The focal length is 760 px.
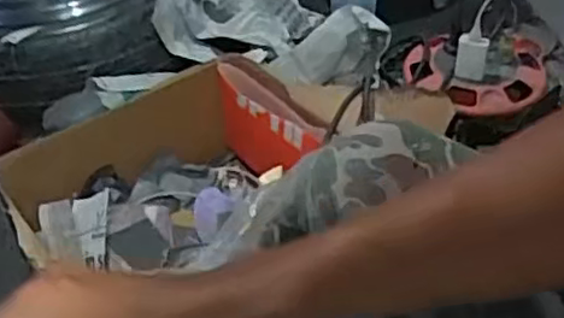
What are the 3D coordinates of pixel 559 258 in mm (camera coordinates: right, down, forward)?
(130, 46, 354)

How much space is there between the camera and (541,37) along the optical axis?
1454 millimetres

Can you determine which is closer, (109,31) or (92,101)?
(92,101)

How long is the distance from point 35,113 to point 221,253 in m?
0.56

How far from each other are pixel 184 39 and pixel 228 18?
0.370 feet

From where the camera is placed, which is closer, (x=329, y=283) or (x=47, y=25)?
(x=329, y=283)

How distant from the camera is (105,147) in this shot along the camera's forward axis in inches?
39.10

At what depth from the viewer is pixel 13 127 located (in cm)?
116.7

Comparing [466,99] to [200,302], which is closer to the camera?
[200,302]

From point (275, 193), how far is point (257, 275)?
405 millimetres

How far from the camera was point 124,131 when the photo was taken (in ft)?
3.26

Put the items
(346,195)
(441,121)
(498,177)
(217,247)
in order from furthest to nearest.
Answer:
(441,121) > (217,247) > (346,195) > (498,177)

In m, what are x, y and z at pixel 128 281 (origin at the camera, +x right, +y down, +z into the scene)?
(-0.066, 0.052, 0.328)

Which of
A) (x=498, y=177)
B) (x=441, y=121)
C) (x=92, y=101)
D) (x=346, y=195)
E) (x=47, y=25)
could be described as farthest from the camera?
(x=47, y=25)

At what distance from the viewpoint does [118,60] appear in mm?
1183

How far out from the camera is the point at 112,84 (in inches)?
43.61

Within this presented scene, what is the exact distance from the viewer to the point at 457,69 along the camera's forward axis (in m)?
1.06

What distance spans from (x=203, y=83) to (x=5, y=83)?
0.35 m

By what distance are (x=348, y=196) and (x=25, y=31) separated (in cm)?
87.0

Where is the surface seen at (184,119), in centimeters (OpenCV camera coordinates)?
(-13.1, -5.3, 102.3)

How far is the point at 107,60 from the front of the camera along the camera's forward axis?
1175mm

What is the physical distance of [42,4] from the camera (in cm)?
118.3

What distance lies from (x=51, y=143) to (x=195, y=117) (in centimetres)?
19.4
